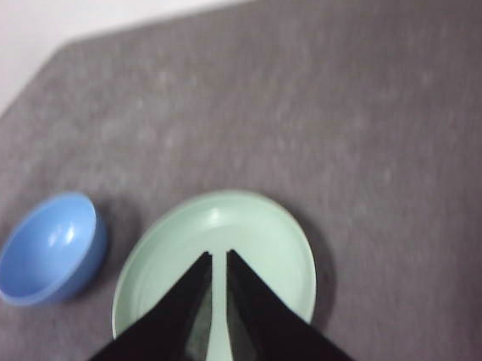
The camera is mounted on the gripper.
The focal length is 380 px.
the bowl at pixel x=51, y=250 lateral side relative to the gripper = left
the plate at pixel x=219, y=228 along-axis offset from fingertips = 248 mm
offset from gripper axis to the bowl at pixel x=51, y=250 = left 210 mm, down 195 mm
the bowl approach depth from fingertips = 311 mm
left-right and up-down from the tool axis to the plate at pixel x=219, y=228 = right 2 mm, down 129 mm
